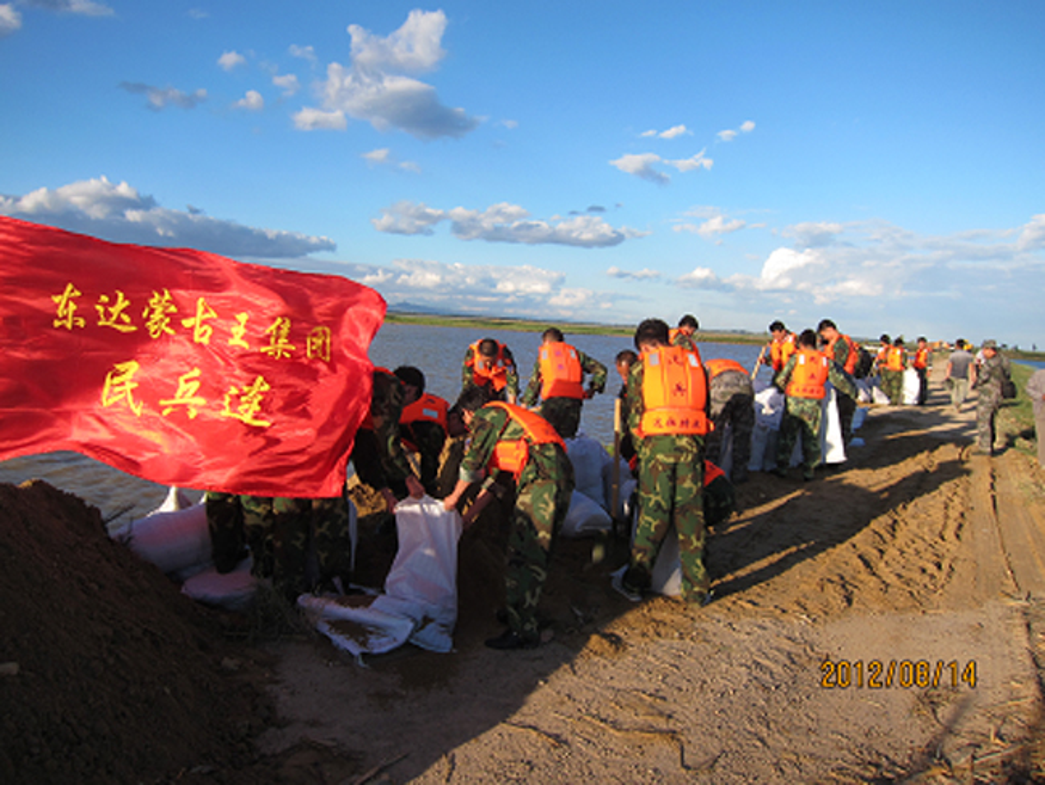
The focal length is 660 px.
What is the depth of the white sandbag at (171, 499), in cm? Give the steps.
Edges: (149, 513), (192, 504)
Real size ≈ 35.2 cm
Size in the image = √((192 − 149)² + (513 − 504)²) = 44 px
Distance = focal length × real size / size in the image = 660 × 35.2 / 44 = 528.0 cm
